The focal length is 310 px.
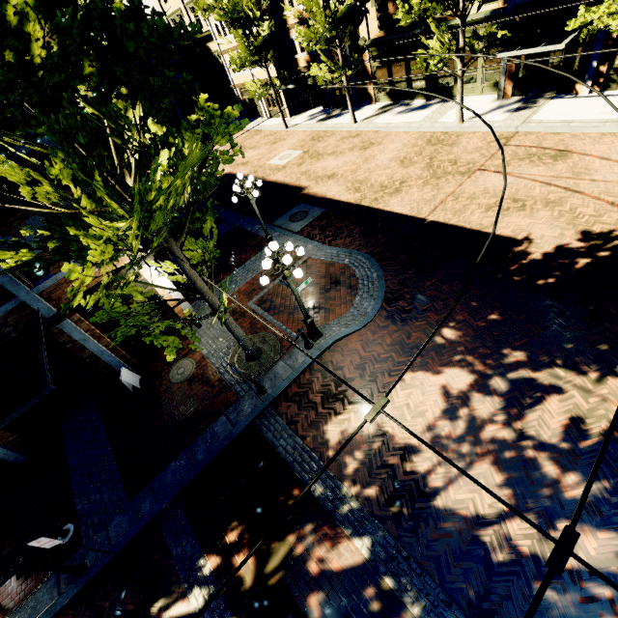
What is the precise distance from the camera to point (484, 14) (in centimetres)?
1638

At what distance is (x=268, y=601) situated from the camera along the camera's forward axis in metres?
5.92

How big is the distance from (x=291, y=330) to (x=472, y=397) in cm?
561

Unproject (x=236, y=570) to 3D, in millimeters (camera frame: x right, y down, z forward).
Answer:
(-492, 1762, 2084)

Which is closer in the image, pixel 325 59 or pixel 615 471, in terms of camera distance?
pixel 615 471

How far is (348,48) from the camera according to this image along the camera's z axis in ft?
73.9

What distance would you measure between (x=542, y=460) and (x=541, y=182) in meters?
10.8

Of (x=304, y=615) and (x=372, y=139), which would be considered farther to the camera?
(x=372, y=139)

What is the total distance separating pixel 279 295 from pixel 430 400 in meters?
6.54

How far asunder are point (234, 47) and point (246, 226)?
76.2ft

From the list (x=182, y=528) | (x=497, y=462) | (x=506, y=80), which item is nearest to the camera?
(x=497, y=462)

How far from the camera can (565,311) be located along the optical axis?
8.11 m

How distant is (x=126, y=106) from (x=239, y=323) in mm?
7634

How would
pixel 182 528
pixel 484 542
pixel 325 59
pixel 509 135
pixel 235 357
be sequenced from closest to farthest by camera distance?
pixel 484 542 → pixel 182 528 → pixel 235 357 → pixel 509 135 → pixel 325 59

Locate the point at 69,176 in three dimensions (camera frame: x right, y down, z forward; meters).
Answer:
(-3.22, -1.78, 4.15)

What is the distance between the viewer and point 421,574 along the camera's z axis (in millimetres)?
5535

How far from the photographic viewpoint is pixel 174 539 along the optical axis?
7.19 meters

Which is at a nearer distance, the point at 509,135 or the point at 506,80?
the point at 509,135

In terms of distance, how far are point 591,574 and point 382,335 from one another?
19.8ft

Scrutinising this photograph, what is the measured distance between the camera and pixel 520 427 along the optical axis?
661 centimetres

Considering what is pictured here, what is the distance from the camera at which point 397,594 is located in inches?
215

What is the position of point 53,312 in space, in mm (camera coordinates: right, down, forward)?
(-7413, 98, 8969)

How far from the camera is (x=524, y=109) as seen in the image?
16.2 meters
